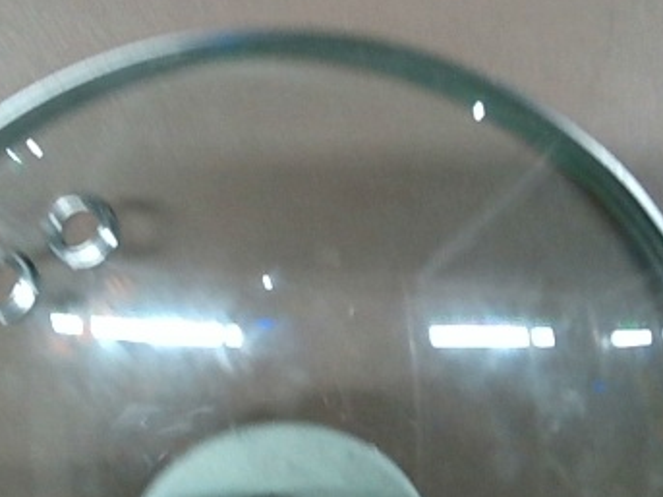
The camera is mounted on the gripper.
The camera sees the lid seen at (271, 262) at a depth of 187mm.
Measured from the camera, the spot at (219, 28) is 184mm away.
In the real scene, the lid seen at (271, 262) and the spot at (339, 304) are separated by 20mm, point to point.
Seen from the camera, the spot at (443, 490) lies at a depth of 195mm.
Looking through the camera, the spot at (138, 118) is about 181mm away.
